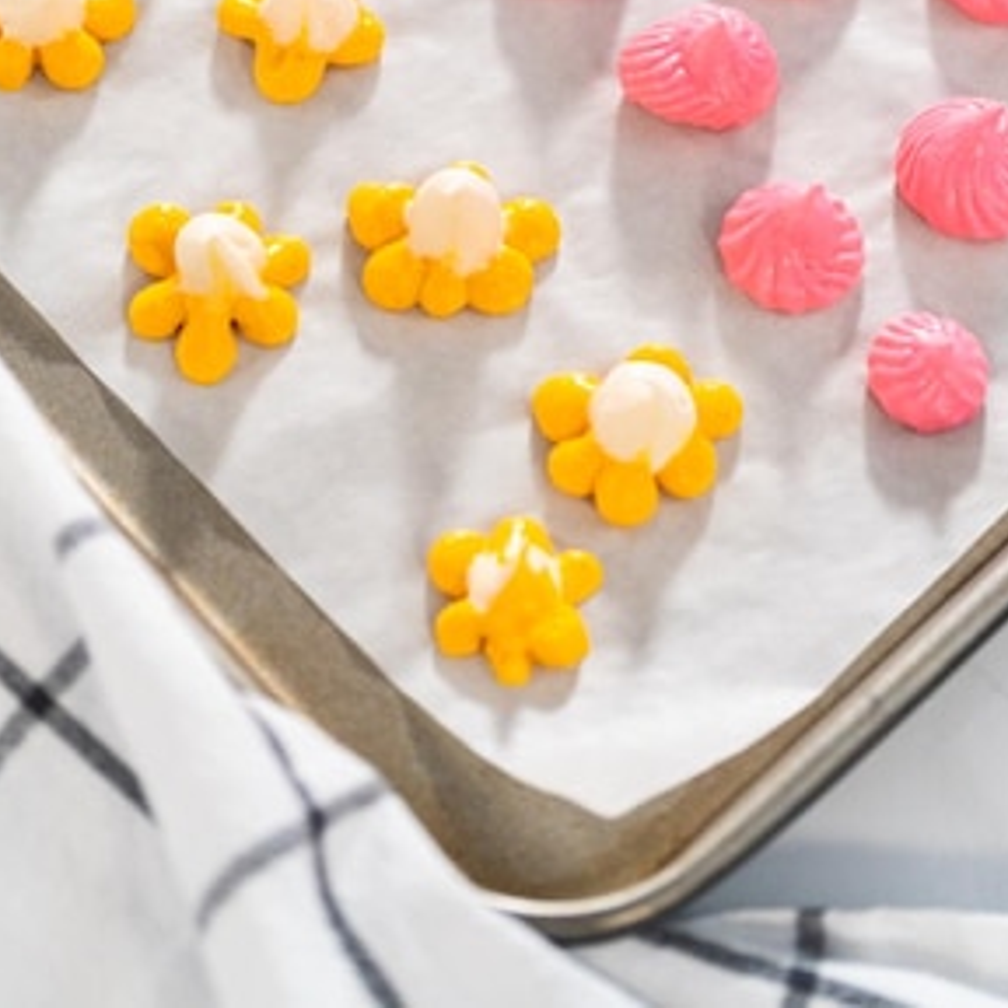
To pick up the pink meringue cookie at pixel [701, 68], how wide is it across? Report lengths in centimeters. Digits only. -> 2.8
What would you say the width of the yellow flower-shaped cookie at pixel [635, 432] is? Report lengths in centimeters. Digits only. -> 3.4
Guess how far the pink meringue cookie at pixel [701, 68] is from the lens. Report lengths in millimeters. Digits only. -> 865
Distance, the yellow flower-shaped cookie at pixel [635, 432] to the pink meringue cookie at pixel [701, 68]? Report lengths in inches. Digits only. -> 3.1
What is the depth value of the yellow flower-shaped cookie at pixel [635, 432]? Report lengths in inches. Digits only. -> 32.1
